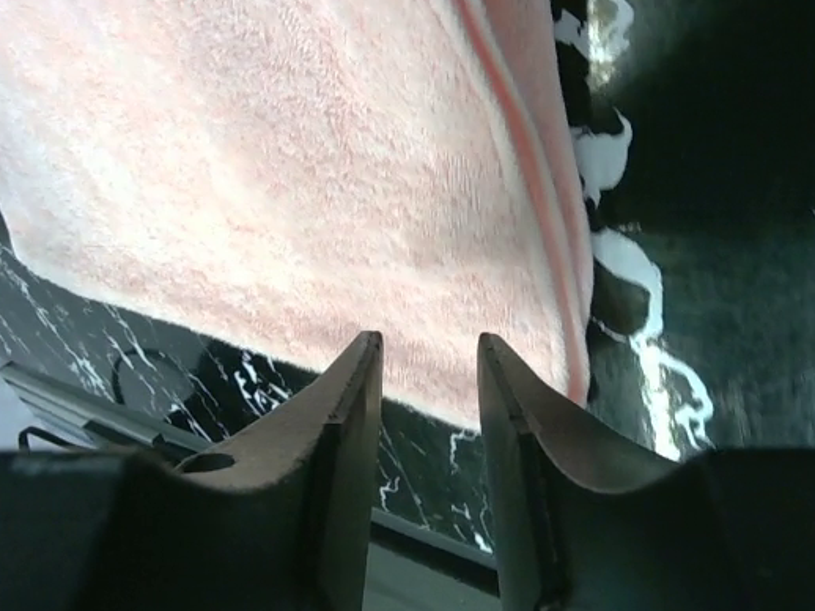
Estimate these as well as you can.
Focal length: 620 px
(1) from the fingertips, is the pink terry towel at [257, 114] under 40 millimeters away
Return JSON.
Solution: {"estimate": false}
